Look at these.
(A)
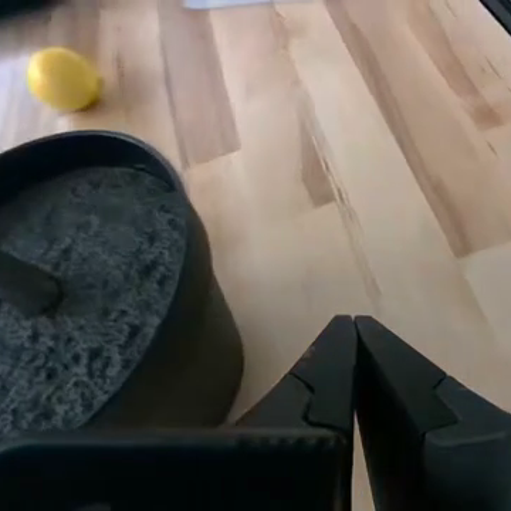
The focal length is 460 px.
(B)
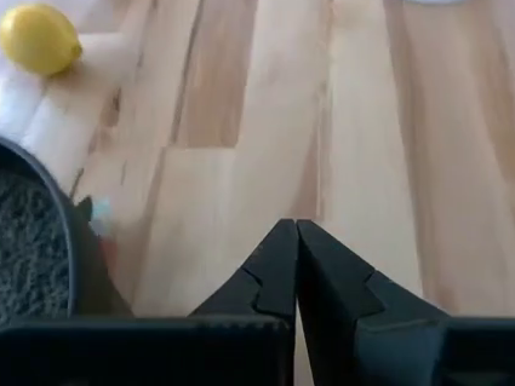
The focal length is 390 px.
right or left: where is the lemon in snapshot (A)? left
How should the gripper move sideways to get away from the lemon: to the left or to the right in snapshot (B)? right
